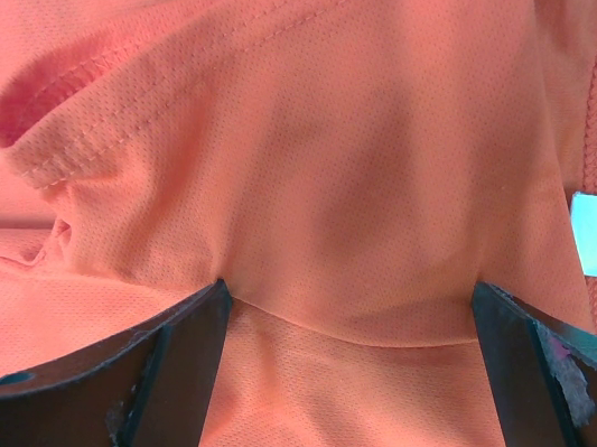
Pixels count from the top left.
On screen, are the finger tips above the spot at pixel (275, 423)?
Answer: Yep.
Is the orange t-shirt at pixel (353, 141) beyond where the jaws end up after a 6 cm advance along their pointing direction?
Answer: Nope.
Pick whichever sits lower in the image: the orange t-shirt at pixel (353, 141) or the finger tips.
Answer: The finger tips.
